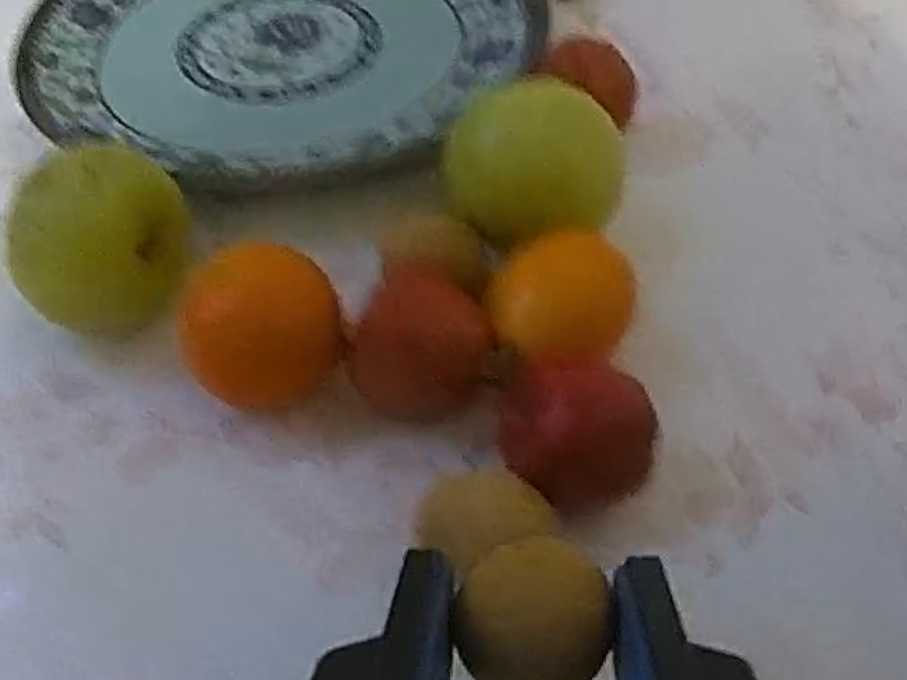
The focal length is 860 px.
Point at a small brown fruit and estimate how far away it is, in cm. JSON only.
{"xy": [531, 629], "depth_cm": 11.1}
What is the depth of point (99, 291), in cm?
17.0
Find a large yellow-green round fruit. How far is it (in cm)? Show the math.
Location: (531, 158)
Edges: (443, 175), (622, 142)
Span in pixels = √((622 - 443)² + (175 - 142)²) = 182 px
Real span ≈ 4.4 cm
Depth = focal length · real span / span in pixels = 860 · 4.4 / 182 = 20.8 cm
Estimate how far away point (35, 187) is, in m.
0.165
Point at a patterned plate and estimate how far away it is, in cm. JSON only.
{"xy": [261, 45], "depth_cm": 25.9}
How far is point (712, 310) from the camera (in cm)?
22.0
